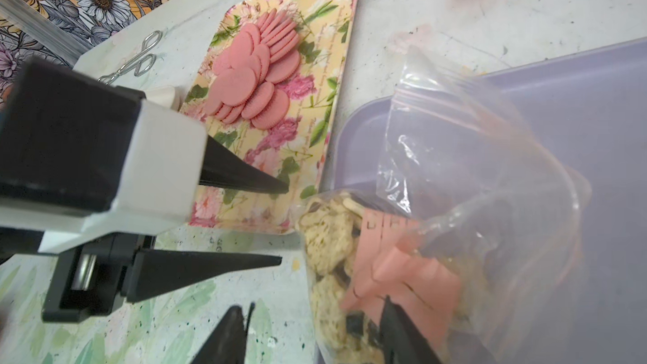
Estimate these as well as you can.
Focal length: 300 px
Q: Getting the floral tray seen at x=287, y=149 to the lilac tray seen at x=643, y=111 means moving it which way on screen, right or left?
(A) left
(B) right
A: (B)
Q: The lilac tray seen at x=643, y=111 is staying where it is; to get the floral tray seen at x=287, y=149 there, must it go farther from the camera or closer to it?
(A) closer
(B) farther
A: (A)
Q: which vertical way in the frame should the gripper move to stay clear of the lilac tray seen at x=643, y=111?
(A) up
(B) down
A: (B)
